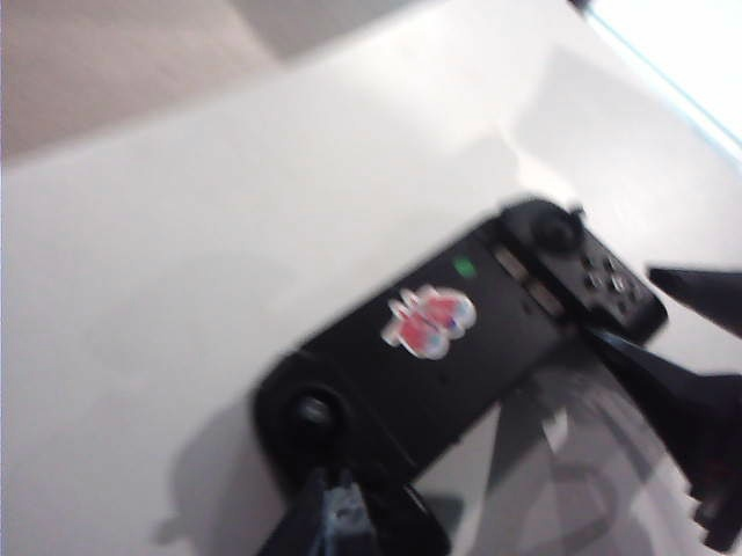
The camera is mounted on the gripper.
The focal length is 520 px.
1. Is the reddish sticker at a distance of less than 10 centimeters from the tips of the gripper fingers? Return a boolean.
False
